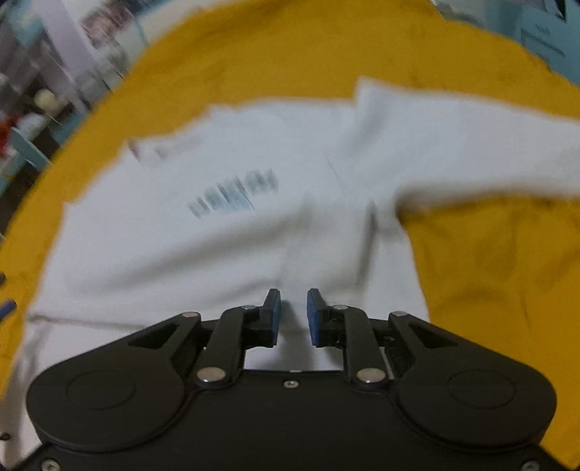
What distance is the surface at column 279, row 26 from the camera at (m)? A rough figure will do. 0.87 meters
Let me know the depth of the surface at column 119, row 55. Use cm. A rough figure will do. 122 centimeters
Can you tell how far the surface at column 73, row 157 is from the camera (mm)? 594 millimeters
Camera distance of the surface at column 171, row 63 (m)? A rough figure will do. 0.94 meters
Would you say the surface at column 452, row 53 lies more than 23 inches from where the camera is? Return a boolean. false
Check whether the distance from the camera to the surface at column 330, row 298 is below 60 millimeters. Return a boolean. false
